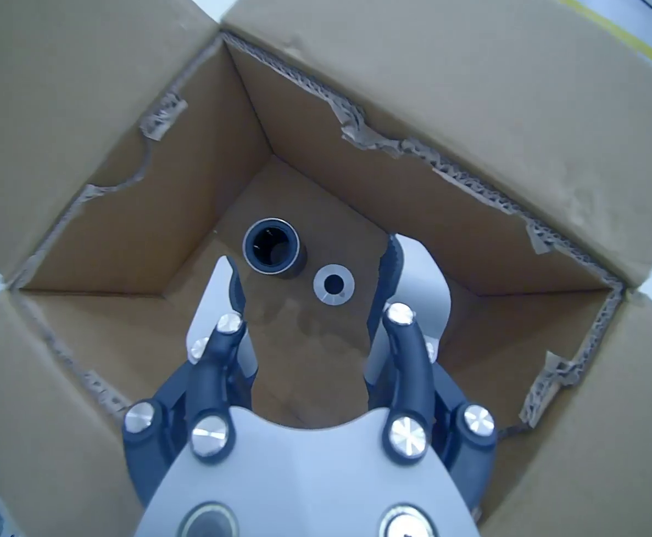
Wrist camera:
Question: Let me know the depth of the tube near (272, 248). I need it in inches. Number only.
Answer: 10.5

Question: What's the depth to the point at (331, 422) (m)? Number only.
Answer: 0.274

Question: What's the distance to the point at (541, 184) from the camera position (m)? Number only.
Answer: 0.132

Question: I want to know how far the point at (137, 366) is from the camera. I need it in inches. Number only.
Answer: 7.0

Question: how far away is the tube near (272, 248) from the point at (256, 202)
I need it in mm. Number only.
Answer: 75

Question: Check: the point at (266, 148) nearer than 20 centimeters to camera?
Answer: no

